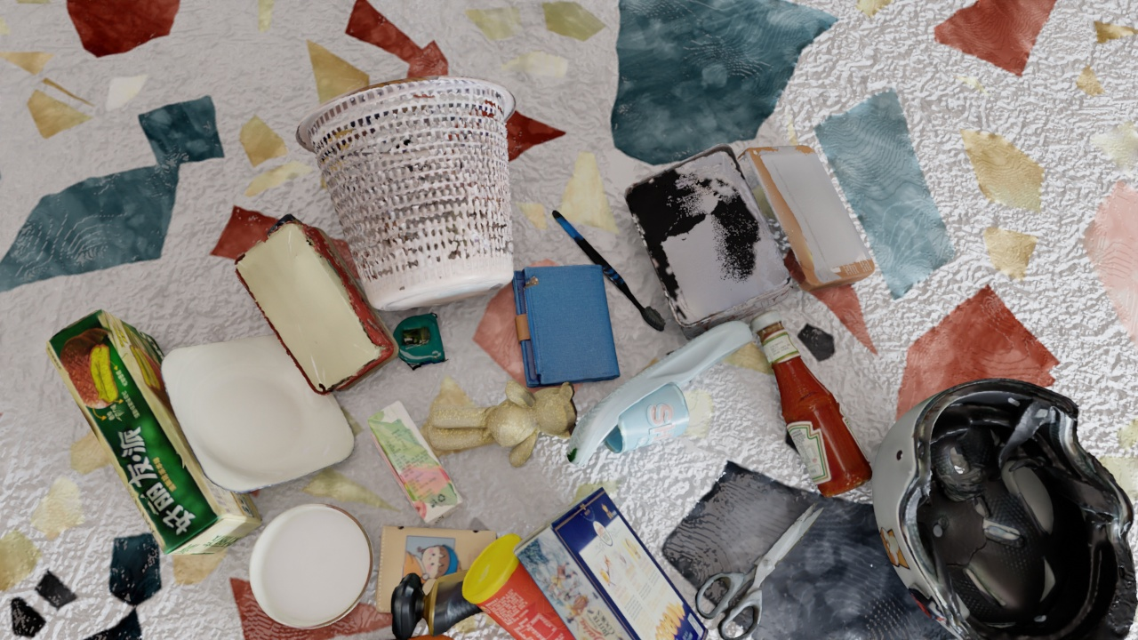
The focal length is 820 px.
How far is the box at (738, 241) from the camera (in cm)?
90.6
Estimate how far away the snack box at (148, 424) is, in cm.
78.6
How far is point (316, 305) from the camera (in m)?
0.791
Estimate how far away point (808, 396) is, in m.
0.849
